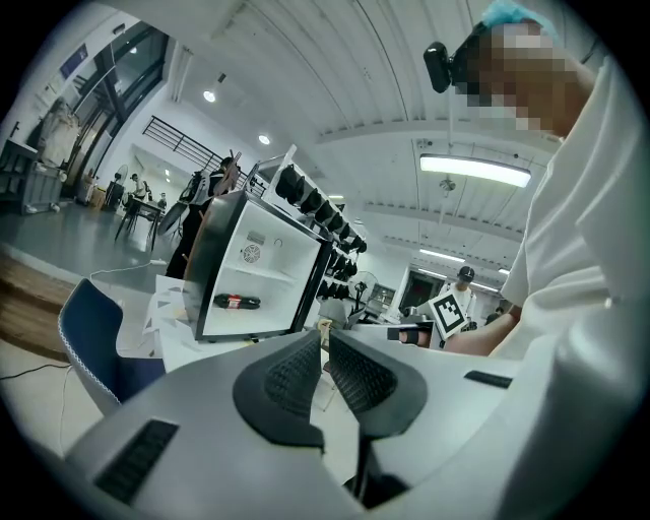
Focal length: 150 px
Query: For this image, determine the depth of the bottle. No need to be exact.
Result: about 2 feet
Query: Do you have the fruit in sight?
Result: nope
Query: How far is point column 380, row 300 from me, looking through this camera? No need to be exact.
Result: about 17 feet
